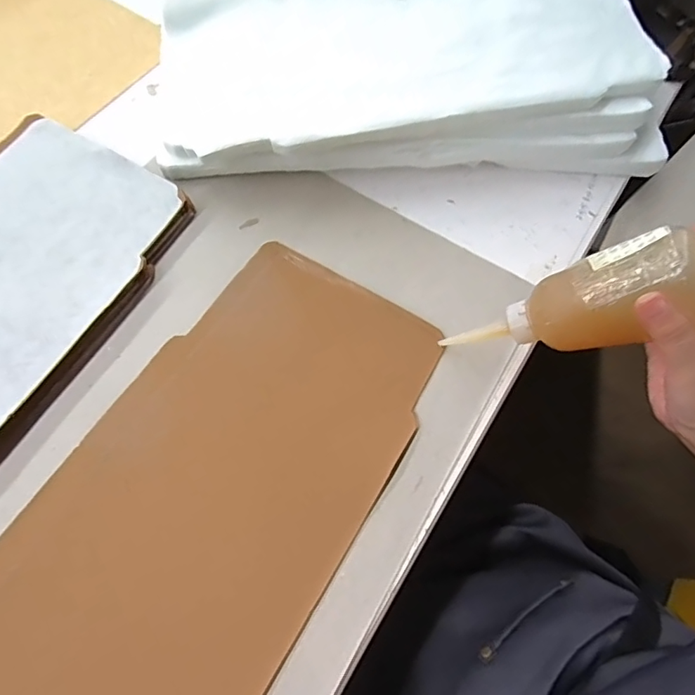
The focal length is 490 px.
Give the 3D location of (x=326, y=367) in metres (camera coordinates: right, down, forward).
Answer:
(-0.016, 0.014, 0.369)

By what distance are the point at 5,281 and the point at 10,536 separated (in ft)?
0.606

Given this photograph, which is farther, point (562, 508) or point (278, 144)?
point (562, 508)

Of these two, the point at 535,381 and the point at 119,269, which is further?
the point at 535,381

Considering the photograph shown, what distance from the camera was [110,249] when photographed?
0.393 meters

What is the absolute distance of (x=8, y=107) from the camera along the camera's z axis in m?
0.458

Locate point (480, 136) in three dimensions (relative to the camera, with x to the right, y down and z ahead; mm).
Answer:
(115, -183, 424)

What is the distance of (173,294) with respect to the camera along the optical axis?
401 millimetres

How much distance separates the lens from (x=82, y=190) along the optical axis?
40.4 centimetres

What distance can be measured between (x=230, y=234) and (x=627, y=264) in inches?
11.84

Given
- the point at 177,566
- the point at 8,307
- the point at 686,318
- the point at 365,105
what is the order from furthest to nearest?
the point at 365,105, the point at 8,307, the point at 177,566, the point at 686,318

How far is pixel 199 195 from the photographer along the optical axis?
1.419 feet

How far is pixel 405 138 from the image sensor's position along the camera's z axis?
0.412m

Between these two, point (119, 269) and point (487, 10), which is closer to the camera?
point (119, 269)

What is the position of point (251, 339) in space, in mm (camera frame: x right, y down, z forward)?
(-74, -6, 380)

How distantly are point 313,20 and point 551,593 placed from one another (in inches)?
20.91

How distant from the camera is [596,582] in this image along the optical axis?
1.355ft

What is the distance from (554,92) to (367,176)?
0.569 ft

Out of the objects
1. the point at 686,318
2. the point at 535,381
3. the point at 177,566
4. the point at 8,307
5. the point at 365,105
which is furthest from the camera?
the point at 535,381

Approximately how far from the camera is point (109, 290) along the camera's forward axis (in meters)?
0.380

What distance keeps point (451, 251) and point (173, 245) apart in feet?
0.779

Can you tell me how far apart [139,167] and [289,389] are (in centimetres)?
23.7

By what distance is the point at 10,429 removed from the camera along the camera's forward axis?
1.120 feet
